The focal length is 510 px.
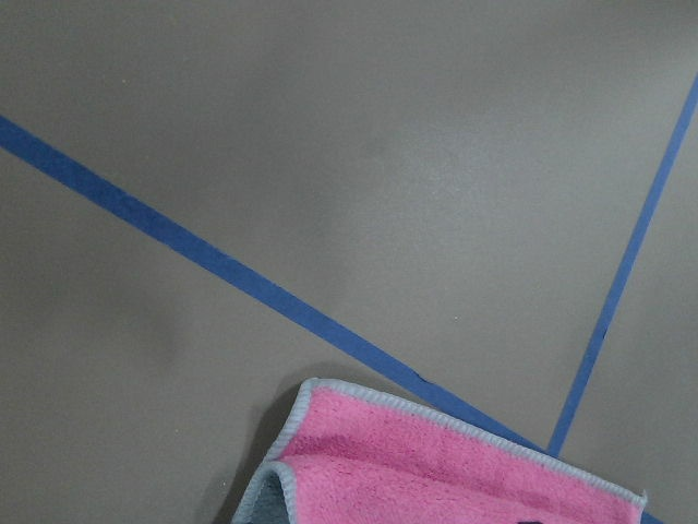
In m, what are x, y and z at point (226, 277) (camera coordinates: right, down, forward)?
(-0.053, 0.006, 0.217)

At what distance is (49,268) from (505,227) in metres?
0.22

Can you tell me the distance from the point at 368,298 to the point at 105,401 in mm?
120

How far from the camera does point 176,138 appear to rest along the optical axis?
0.692 ft

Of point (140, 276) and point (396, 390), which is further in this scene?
point (396, 390)

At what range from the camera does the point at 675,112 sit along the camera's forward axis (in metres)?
0.33

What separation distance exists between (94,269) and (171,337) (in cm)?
4.0

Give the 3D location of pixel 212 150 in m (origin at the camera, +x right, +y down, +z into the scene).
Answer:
(-0.058, -0.049, 0.217)

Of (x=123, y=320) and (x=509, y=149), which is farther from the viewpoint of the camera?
(x=509, y=149)

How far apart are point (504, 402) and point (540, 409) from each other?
1.02 inches

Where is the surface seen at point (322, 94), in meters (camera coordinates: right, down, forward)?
(-0.012, -0.079, 0.237)

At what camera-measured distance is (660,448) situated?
1.049 feet

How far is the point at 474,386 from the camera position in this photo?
266 millimetres

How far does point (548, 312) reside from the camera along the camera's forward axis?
0.29m

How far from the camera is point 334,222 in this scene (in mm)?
238

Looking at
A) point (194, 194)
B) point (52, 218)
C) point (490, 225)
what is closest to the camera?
point (52, 218)

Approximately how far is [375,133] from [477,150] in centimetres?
6.0

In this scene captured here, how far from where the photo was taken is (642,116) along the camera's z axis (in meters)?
0.32

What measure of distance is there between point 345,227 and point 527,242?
0.11m

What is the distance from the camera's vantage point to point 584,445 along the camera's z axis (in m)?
0.29

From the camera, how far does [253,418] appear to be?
220 mm

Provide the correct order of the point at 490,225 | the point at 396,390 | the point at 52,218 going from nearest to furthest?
1. the point at 52,218
2. the point at 396,390
3. the point at 490,225

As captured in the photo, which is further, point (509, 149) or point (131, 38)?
point (509, 149)
